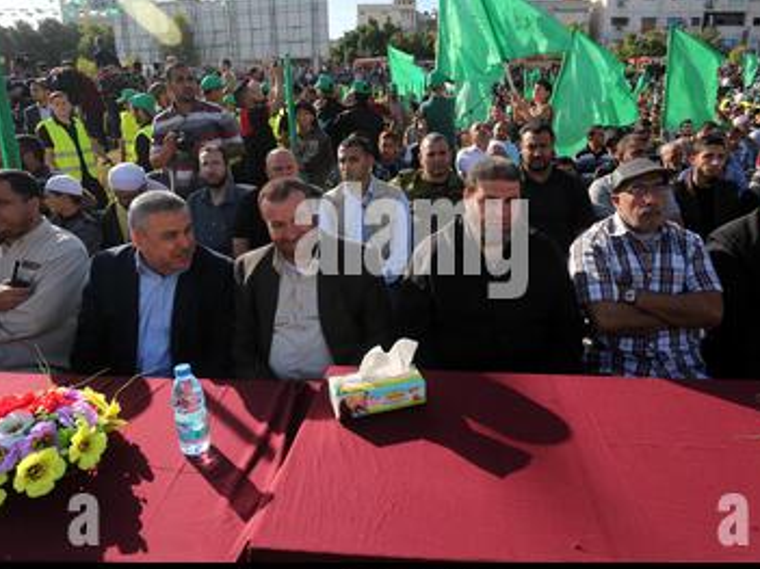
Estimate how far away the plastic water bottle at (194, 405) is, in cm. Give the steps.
Endpoints: (184, 363), (196, 458)
True span ≈ 30.3 cm
Span in the image = √((196 - 184)² + (458 - 363)²) = 96 px
Focal length ≈ 600 px
Distance from the camera = focal length · true span / span in the image = 600 · 30.3 / 96 = 189.4 cm
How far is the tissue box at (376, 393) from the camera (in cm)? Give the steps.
Endpoints: (329, 399), (427, 387)
True span ≈ 32.7 cm
Span in the image = √((427 - 329)² + (399 - 387)²) = 99 px
Distance from the camera = focal length · true span / span in the image = 600 · 32.7 / 99 = 198.2 cm
